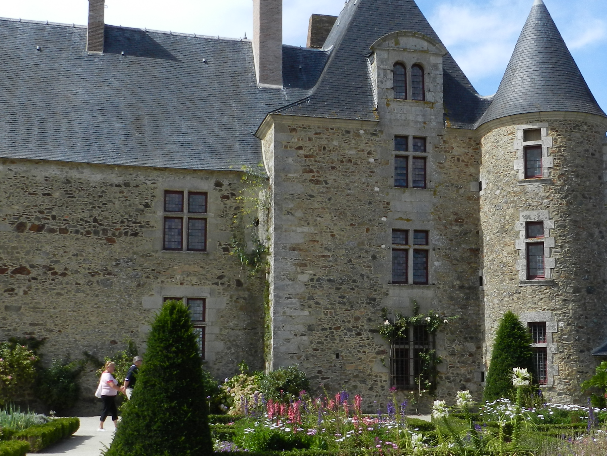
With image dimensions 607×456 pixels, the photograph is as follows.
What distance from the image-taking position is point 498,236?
15158mm

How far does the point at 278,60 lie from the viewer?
17.9 metres

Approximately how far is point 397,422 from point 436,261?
8207mm

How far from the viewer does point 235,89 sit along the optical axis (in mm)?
17668

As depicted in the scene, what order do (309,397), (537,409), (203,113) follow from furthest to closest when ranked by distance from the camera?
(203,113) → (309,397) → (537,409)

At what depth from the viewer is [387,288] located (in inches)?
599

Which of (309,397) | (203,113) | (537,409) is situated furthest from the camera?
(203,113)

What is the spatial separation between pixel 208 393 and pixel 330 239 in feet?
12.2

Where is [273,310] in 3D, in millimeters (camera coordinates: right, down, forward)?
(-545, 1536, 14629)

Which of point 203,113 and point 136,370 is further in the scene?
point 203,113

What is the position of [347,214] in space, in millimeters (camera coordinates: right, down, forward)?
(866, -267, 15292)

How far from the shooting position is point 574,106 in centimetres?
1493

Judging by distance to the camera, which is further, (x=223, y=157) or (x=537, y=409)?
(x=223, y=157)

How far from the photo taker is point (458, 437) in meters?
7.53

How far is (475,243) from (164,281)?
6.23 metres

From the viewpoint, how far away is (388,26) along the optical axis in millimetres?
17012

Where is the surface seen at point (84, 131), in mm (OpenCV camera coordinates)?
(-4315, -1891, 15927)

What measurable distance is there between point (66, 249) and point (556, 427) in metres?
9.50

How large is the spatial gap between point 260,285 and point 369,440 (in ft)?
25.7

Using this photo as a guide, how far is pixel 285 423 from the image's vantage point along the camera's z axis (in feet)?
32.7

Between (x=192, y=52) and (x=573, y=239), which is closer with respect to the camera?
(x=573, y=239)

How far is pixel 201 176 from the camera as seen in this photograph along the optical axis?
15711 millimetres

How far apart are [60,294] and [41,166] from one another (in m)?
2.46
